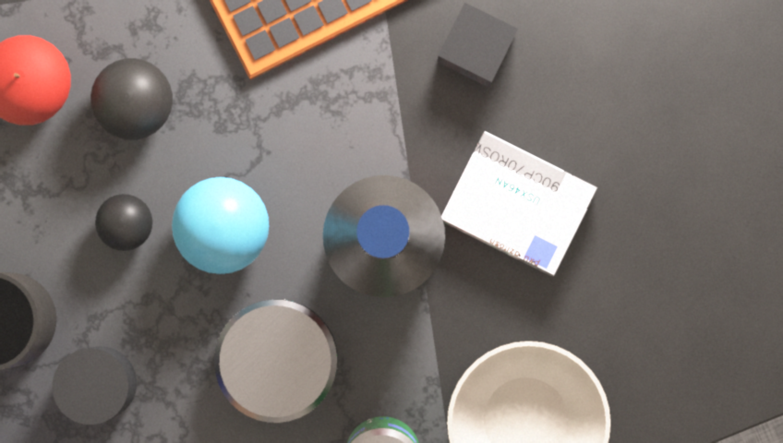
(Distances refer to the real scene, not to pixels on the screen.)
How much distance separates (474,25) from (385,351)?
0.24m

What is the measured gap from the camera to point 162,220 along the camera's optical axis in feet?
5.04

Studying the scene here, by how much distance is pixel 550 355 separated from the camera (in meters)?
1.51

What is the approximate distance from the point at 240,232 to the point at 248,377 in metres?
0.10

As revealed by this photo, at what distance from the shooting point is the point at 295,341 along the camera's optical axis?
1500 mm

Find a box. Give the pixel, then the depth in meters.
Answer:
[518,204], 1.510 meters

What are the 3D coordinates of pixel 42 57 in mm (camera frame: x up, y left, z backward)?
(112, 239, -1489)

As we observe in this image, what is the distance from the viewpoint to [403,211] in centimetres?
130.6

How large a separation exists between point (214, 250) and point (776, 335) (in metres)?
0.40

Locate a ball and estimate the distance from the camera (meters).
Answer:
[220,225], 1.470 meters

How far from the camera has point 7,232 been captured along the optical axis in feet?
5.04

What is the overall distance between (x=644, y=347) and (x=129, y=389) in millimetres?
362

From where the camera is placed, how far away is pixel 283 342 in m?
1.50

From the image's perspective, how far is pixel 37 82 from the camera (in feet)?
4.87

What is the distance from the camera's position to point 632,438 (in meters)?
1.53

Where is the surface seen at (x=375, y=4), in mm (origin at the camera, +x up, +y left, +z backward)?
(153, 11, -1528)
